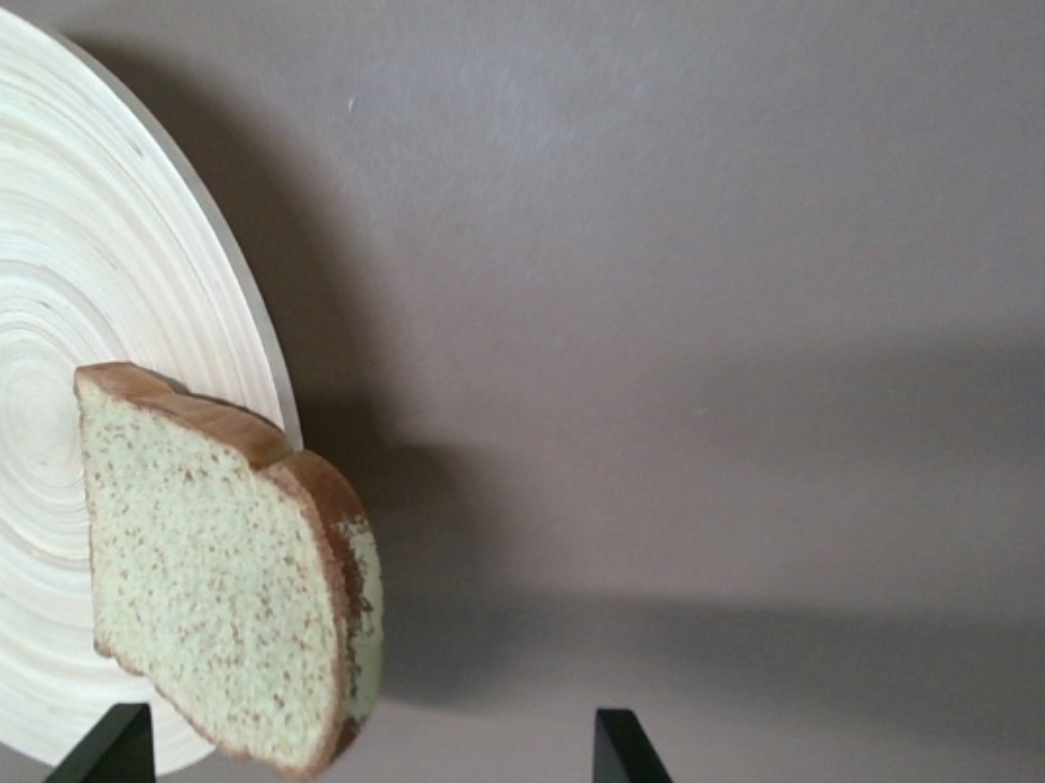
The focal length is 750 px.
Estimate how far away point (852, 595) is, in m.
0.20
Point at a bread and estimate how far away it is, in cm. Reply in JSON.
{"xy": [237, 572], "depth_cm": 21.6}
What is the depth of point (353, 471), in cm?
26.1
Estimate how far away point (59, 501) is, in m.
0.32
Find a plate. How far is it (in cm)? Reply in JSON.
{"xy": [12, 229], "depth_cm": 28.2}
